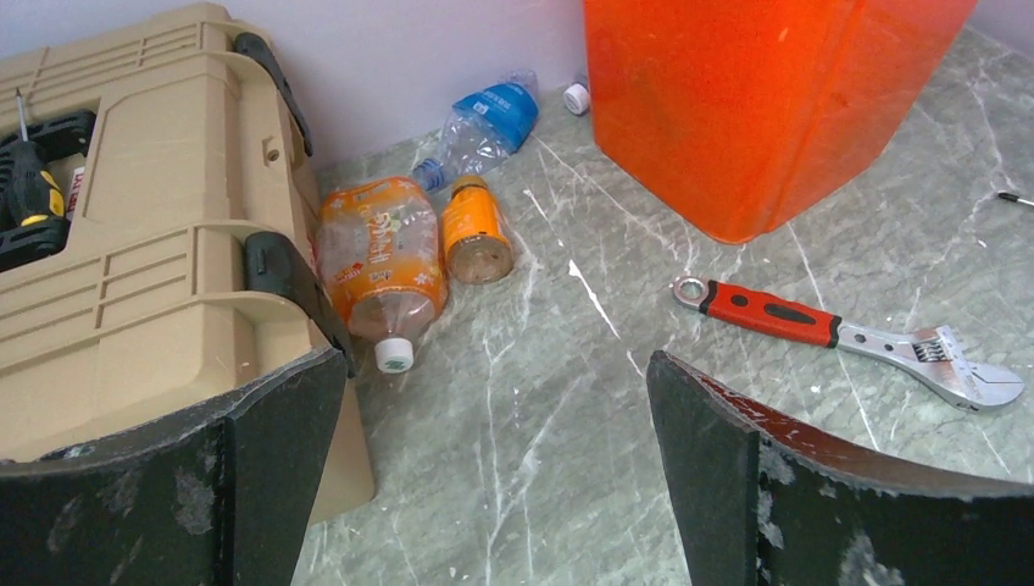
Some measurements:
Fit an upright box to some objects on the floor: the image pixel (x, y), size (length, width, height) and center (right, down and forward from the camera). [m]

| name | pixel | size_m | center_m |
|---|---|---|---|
| small orange bottle | [477, 249] | [0.098, 0.058, 0.061] | [-0.037, -0.062, 0.517] |

